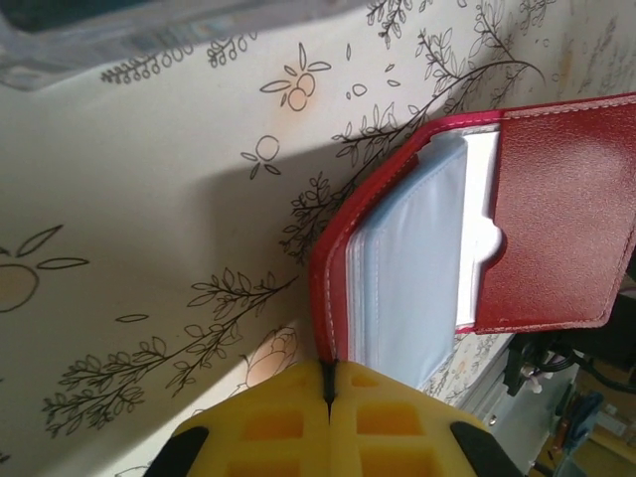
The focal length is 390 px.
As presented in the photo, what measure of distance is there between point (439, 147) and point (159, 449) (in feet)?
0.357

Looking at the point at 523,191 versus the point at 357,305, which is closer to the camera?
the point at 357,305

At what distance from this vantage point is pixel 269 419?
0.070 m

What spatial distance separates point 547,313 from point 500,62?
10.4 cm

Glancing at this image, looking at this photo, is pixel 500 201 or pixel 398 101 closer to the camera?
pixel 398 101

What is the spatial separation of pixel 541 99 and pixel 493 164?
0.280ft

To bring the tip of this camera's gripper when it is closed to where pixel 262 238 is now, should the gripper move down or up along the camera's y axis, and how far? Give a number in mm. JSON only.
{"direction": "up", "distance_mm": 35}

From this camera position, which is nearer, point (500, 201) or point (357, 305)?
point (357, 305)

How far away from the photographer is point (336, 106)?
94mm

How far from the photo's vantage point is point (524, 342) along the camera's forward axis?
0.302m

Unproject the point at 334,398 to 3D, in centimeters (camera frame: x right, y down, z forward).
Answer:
(0.2, 3.0, 7.1)

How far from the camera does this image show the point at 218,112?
7.3cm

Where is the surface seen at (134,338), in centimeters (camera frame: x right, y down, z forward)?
(-3.7, 2.0, 7.6)

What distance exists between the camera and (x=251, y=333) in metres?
0.098

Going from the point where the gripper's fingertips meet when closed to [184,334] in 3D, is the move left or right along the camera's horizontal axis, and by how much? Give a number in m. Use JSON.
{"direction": "left", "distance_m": 0.032}

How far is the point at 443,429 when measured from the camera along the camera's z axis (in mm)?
60

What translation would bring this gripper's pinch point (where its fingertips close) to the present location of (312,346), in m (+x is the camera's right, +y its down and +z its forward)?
(-0.005, -0.001, 0.025)

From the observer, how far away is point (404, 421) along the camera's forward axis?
69 millimetres

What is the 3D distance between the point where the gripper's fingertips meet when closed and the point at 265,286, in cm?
2.8

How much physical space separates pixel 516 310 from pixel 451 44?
10.8cm

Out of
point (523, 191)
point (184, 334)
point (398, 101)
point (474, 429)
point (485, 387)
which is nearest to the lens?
point (474, 429)

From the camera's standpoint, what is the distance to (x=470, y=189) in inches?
5.21

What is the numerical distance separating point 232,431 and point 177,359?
29 millimetres

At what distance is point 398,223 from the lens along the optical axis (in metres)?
0.100

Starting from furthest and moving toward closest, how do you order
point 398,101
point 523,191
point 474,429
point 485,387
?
1. point 485,387
2. point 523,191
3. point 398,101
4. point 474,429

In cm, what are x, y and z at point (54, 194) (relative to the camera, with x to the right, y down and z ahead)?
(-4.1, -0.7, 5.9)

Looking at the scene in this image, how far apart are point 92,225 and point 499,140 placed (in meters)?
0.116
